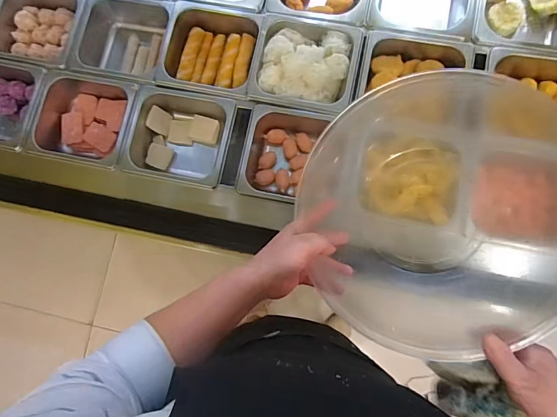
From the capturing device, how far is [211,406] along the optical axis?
0.794ft

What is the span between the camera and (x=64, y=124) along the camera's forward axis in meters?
0.705

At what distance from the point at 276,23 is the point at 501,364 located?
587 millimetres

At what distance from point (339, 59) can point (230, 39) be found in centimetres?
19.9

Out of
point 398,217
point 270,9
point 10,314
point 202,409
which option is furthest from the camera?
point 10,314

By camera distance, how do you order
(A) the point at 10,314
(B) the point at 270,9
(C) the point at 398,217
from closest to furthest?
(C) the point at 398,217
(B) the point at 270,9
(A) the point at 10,314

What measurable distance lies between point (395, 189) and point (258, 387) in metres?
0.430

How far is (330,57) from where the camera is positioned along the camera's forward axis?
66.0cm

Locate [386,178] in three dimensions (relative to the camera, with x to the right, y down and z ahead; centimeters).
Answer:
(16.9, -4.8, 62.5)

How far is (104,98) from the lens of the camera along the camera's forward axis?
711mm

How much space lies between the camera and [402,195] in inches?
24.37

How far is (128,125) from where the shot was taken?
65.5cm

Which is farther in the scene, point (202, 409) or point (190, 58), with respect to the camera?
point (190, 58)

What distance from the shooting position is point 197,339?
388mm

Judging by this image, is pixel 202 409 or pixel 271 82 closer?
pixel 202 409

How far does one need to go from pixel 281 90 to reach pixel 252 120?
7.1cm

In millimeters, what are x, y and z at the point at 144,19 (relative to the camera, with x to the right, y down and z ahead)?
(-273, -386, 782)

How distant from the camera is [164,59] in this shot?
67.5 centimetres

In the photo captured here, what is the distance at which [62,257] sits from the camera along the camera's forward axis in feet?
5.418

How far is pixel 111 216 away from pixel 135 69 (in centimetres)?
28.4

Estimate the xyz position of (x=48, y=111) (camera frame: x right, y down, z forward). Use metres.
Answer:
(-0.413, -0.174, 0.686)

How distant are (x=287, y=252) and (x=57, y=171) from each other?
462 mm

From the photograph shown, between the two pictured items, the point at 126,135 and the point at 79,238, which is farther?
the point at 79,238
